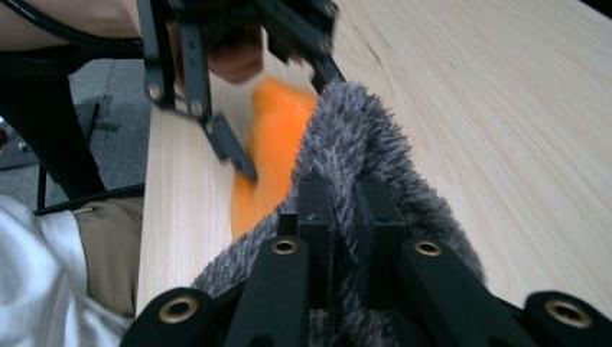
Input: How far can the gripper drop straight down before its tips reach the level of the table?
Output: The drop is 12.7 cm.
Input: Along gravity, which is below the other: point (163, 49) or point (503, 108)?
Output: Point (503, 108) is lower.
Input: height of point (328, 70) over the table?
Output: Its height is 11.8 cm.
